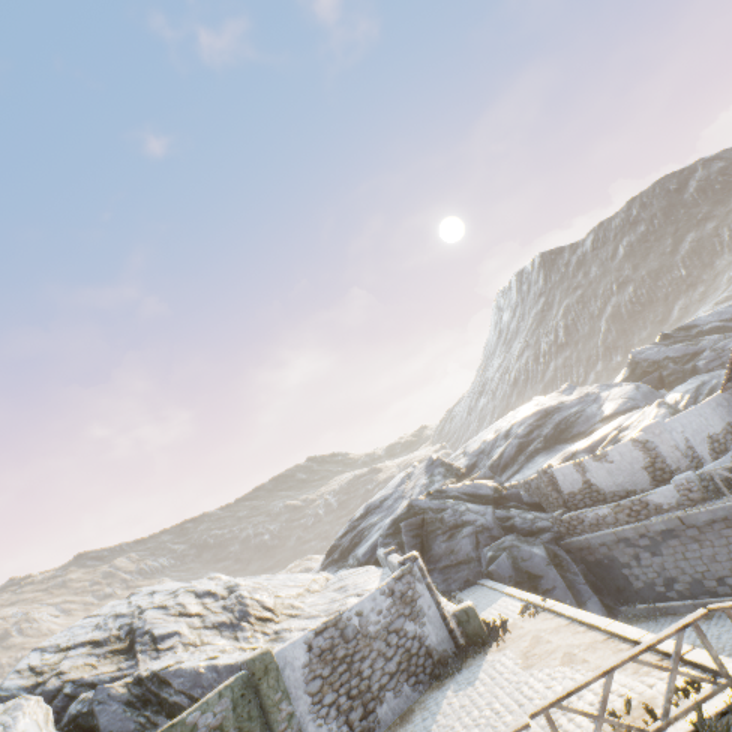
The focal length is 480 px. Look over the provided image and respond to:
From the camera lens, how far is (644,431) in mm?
19873

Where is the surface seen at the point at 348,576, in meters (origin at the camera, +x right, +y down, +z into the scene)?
(-0.98, 11.24, 25.75)

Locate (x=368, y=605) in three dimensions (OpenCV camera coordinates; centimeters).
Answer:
(3, 700, 1417)

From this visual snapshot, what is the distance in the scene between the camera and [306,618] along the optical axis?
1904 centimetres

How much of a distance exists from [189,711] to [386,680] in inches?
210

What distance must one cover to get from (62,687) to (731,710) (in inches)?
698

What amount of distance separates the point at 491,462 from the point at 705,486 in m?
17.0

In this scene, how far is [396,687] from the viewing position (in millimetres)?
13413

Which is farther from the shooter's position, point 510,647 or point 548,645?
point 510,647

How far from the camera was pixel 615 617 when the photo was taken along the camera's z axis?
2050cm

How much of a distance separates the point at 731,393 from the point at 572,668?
16.3 metres

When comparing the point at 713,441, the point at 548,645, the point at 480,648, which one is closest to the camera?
the point at 548,645

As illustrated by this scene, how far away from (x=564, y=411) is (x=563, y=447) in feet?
16.5

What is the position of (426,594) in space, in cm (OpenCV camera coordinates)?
(189, 728, 1548)

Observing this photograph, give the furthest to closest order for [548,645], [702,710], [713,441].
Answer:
[713,441] > [548,645] > [702,710]

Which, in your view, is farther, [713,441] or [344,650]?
[713,441]

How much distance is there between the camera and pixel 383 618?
14.2 m

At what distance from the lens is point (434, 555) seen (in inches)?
983

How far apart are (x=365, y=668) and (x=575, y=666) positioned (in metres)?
5.34

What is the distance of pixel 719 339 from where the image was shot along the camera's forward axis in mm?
36413

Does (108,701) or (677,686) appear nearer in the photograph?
(677,686)

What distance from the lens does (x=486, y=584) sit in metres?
21.5

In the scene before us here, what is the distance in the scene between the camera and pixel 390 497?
34.1 metres
